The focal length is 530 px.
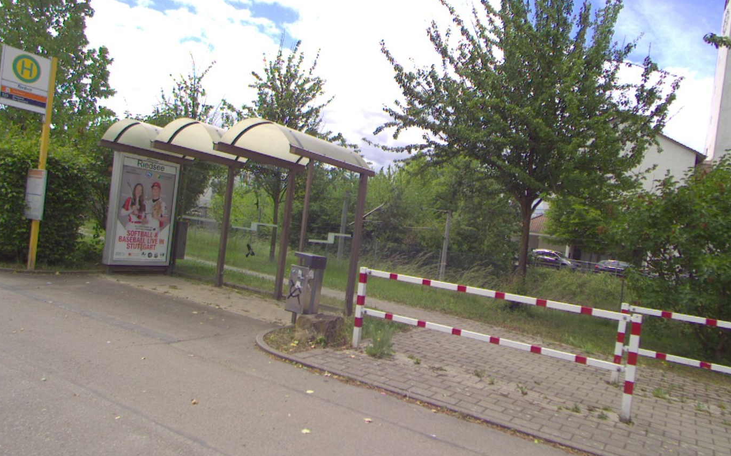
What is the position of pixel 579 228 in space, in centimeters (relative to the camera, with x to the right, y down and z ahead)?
(1965, 4, 4819)

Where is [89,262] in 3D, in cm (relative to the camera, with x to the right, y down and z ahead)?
(-548, 67, 1058)

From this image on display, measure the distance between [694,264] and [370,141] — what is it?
805 centimetres

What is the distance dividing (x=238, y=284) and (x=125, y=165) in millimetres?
2916

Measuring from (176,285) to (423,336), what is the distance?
482cm

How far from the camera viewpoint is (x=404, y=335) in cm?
731

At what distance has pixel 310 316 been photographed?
6262 millimetres

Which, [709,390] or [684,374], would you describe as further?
[684,374]

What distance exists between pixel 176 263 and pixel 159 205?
47.8 inches

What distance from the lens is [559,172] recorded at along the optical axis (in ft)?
34.4

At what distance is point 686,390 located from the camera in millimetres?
6146

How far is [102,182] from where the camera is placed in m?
10.2

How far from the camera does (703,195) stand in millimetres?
7817

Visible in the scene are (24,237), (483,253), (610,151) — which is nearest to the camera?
(24,237)

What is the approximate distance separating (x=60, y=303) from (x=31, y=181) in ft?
11.2

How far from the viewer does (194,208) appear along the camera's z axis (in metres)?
12.0

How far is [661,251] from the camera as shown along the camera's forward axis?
8425 mm

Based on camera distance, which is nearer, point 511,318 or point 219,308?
point 219,308

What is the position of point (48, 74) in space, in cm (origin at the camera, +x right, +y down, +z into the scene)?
(-539, -251, 917)

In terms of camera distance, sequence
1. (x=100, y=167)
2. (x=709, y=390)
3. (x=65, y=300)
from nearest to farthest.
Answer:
(x=709, y=390) < (x=65, y=300) < (x=100, y=167)

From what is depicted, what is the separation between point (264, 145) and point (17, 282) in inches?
165

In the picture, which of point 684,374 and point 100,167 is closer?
point 684,374

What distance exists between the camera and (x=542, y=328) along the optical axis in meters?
9.69
